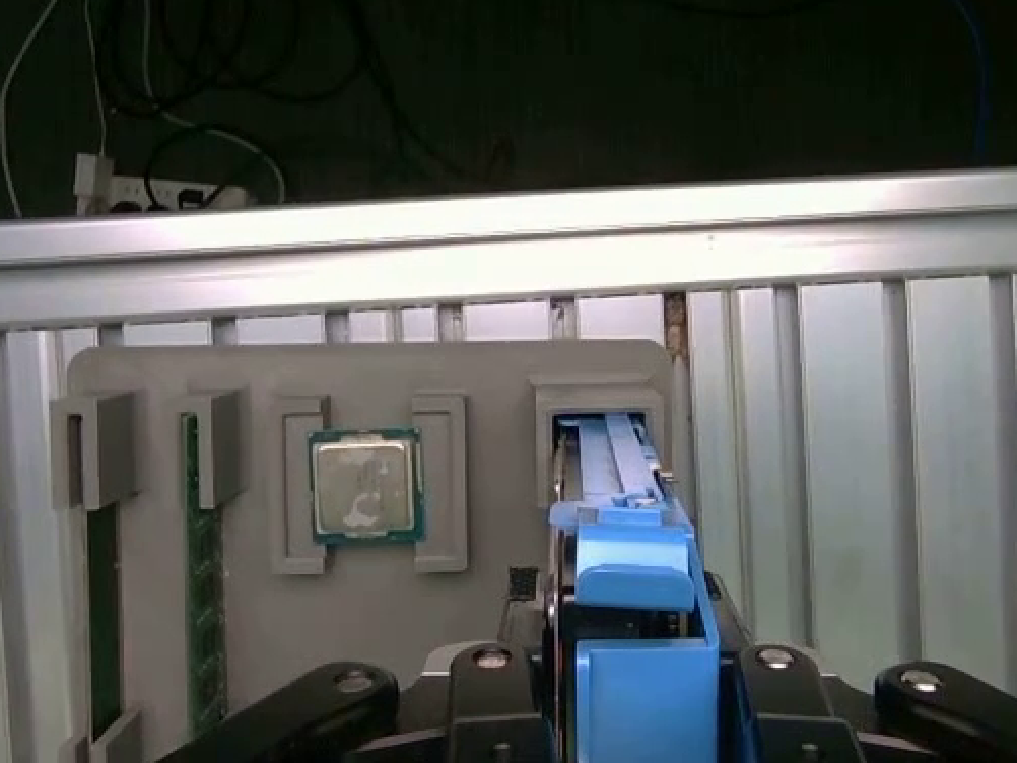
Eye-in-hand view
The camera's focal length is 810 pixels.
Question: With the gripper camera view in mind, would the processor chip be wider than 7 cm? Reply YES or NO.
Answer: NO

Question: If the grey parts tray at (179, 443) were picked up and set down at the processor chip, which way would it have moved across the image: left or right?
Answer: Right

